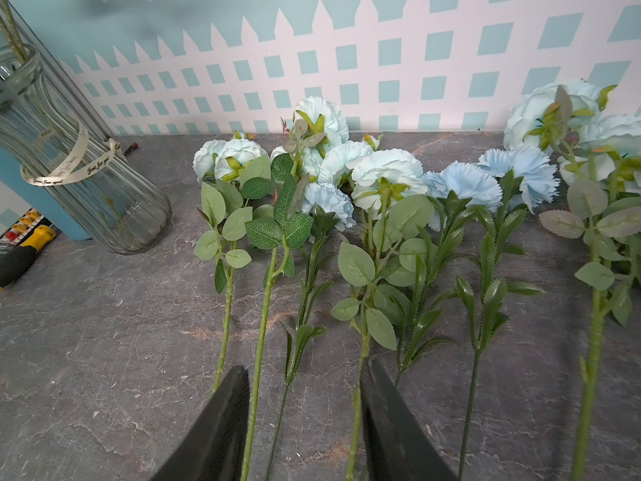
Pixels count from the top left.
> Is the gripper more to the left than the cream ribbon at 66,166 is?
No.
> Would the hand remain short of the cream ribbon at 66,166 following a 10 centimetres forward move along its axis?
Yes.
